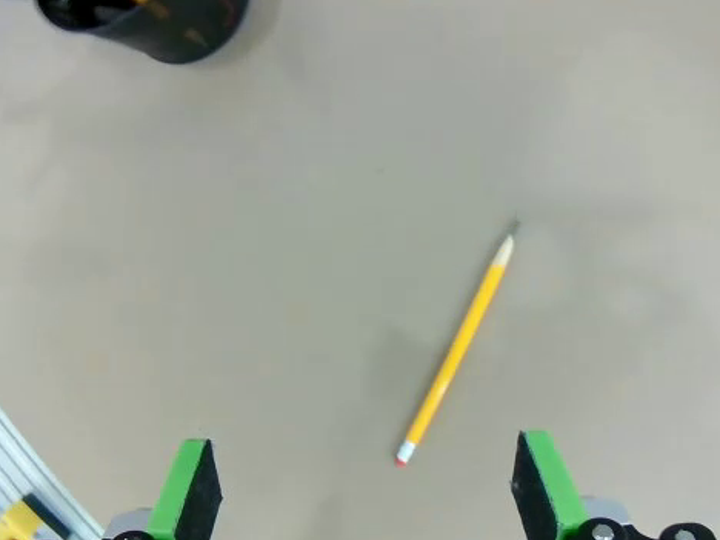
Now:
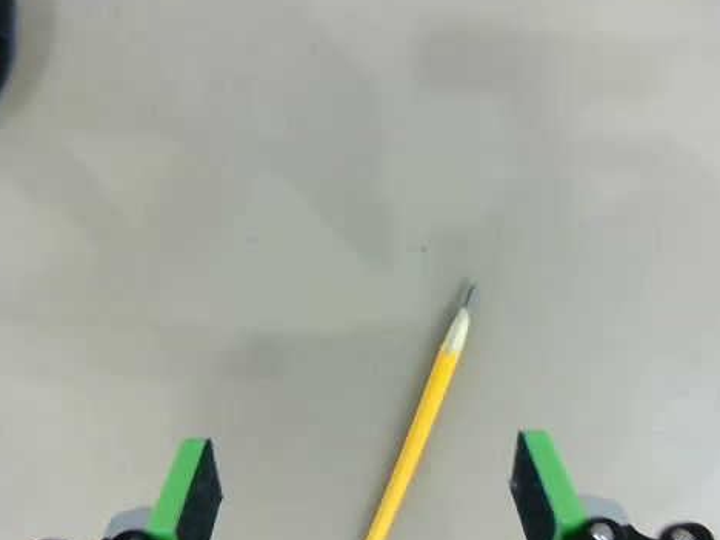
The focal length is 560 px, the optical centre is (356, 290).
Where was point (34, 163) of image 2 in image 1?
[238, 93]
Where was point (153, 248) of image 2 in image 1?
[311, 164]
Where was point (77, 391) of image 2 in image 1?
[215, 266]
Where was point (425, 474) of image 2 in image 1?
[466, 369]
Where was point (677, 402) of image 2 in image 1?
[657, 341]
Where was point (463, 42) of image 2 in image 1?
[530, 68]
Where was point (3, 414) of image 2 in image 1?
[138, 283]
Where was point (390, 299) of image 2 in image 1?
[464, 222]
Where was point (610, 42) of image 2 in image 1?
[618, 80]
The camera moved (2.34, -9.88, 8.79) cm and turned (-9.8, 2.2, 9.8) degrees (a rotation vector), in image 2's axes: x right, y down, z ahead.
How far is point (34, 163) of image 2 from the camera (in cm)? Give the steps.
Same point in image 1: (238, 93)
Lens distortion: too large to triangulate
Depth by eye ≈ 18.9 cm
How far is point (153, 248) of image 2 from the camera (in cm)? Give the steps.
Same point in image 1: (311, 164)
Lens distortion: too large to triangulate
Depth by eye ≈ 20.0 cm
